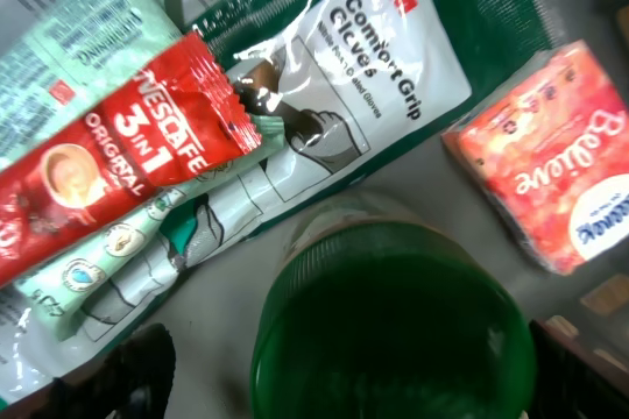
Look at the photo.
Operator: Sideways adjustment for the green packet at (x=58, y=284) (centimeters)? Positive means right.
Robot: -9.2
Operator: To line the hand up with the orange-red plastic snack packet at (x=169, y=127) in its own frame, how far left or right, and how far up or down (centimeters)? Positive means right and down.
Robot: (-4.8, -4.7)
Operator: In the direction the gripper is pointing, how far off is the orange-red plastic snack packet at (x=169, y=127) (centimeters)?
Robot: 3.1
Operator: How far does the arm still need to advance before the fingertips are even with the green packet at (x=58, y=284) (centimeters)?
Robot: 2.6
